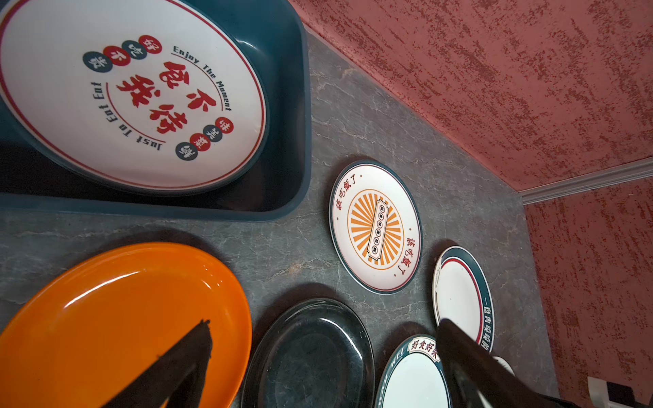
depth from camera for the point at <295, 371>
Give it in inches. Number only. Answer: 9.1
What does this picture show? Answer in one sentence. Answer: It shows a gripper's view of assorted plates on a grey surface, with one large printed plate sitting in a dark teal bin.
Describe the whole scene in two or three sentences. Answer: Several plates are spread out on a grey, stone-patterned surface, including a plain orange one, a black one and some white ones with printed designs. A dark teal bin in the upper left holds a large white plate with red Chinese characters and English words on it. Mottled reddish surfaces border the grey one, and dark gripper fingers poke in at the bottom edge.
